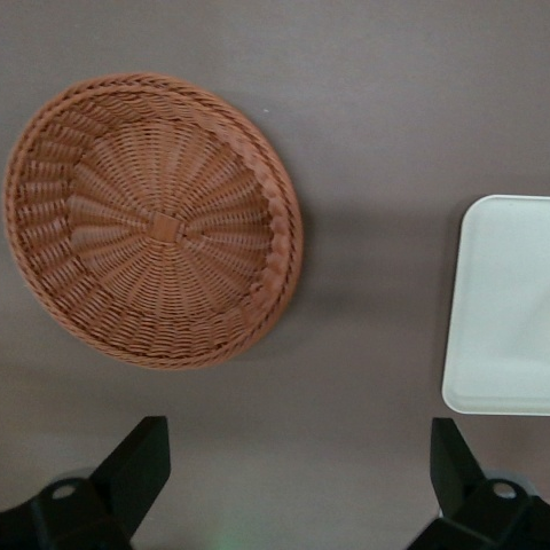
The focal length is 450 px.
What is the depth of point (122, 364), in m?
0.540
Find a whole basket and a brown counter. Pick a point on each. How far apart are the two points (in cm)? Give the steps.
Whole basket: at (149, 219), depth ≈ 46.8 cm
Brown counter: at (367, 115), depth ≈ 44.5 cm
Difference in the image plane ≈ 25.0 cm
Depth difference = 46.8 − 44.5 = 2.3 cm
Total distance = √(difference in the image plane² + depth difference²) = √(25.0² + 2.3²) = 25.1 cm
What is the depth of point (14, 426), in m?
0.572
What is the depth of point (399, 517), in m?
0.608
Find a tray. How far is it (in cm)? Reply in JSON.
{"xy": [504, 345], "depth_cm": 52.0}
